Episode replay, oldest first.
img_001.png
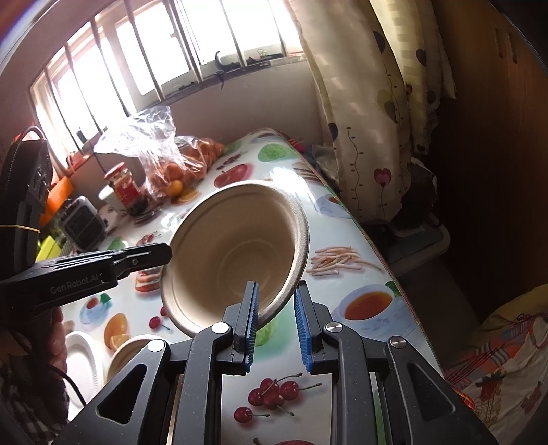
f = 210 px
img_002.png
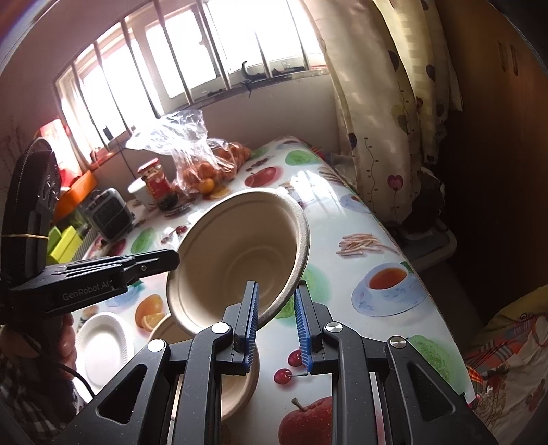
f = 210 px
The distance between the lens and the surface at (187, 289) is 17 centimeters.
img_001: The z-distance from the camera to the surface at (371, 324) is 17 centimeters.
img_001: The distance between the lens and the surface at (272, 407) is 14 centimeters.
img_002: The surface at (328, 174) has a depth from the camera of 41 centimeters.
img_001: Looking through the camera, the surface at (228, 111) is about 57 centimeters away.
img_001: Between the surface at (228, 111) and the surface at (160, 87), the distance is 26 centimeters.
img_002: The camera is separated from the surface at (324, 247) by 28 centimeters.
